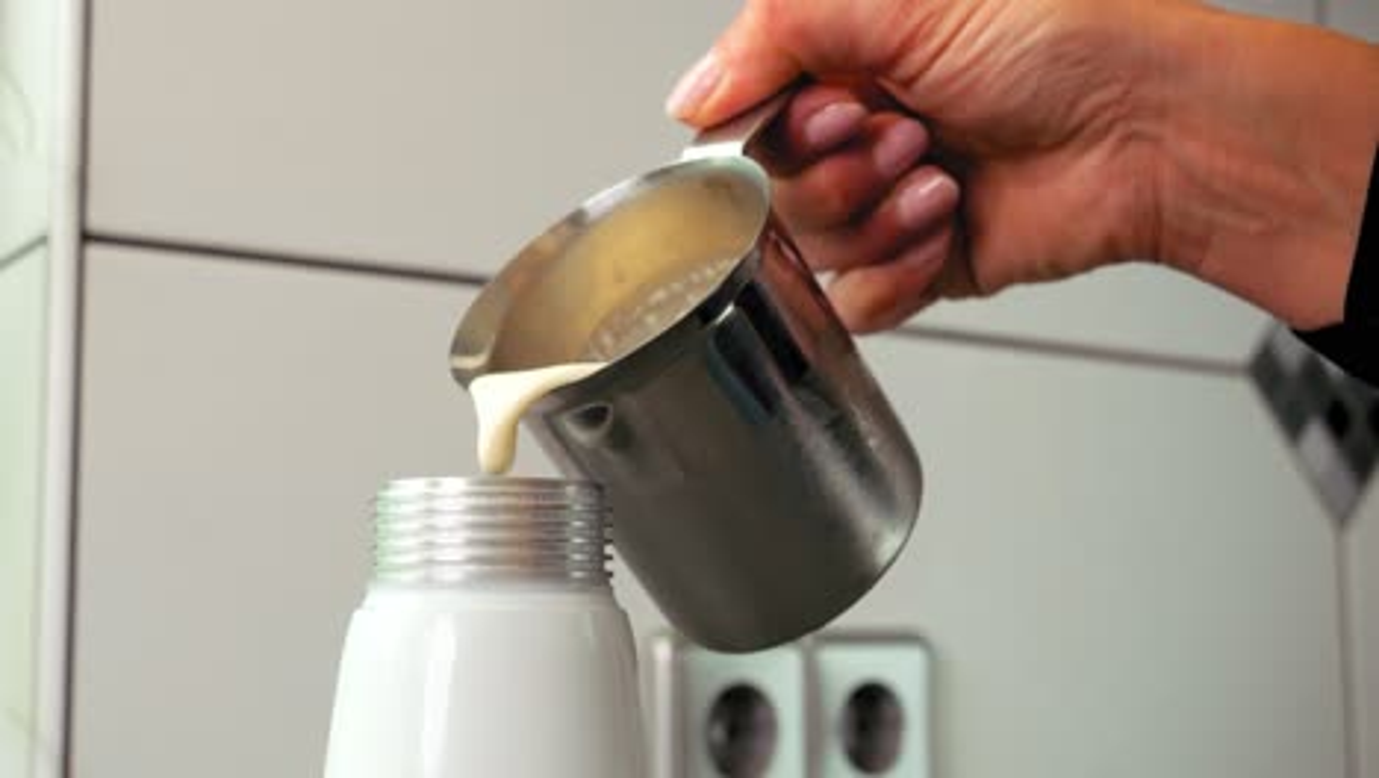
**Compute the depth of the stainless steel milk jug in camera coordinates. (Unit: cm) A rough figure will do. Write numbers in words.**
Fifty-four centimetres.

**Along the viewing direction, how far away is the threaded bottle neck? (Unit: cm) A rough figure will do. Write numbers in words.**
Fifty-two centimetres.

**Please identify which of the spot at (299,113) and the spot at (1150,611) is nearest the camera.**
The spot at (299,113).

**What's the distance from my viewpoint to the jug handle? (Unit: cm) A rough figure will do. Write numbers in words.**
Sixty-two centimetres.

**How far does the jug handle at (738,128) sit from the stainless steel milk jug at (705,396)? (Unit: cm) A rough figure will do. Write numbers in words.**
Ten centimetres.

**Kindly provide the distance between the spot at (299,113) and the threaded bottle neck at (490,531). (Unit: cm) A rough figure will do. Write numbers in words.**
Eighteen centimetres.

